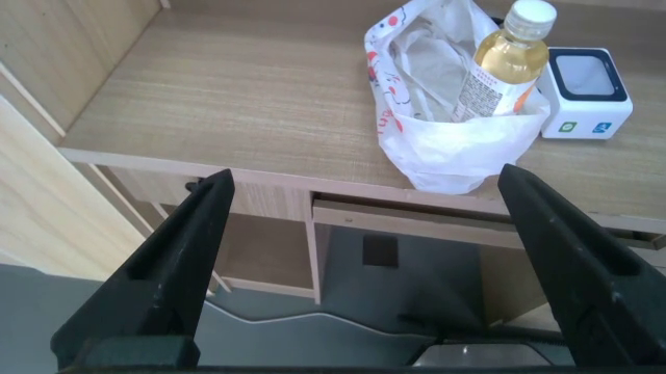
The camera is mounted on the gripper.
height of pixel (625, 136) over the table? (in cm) Pixel (625, 136) is 0.0 cm above the table.
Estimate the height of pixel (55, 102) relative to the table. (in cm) Relative to the table, the height of pixel (55, 102) is 3.1 cm.
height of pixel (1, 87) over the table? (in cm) Pixel (1, 87) is 8.0 cm above the table.
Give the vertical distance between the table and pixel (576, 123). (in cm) Relative to the table, the height of pixel (576, 123) is 3.3 cm.
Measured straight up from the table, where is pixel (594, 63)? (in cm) Pixel (594, 63) is 6.7 cm above the table.
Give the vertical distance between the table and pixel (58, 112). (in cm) Measured up from the table, pixel (58, 112) is at 2.0 cm.
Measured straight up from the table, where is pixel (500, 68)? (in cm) Pixel (500, 68) is 13.2 cm above the table.
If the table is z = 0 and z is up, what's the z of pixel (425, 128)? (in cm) Pixel (425, 128) is 8.9 cm above the table.
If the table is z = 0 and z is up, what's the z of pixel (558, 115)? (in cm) Measured up from the table, pixel (558, 115) is at 4.2 cm.
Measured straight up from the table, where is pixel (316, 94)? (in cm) Relative to the table, the height of pixel (316, 94) is 0.0 cm.
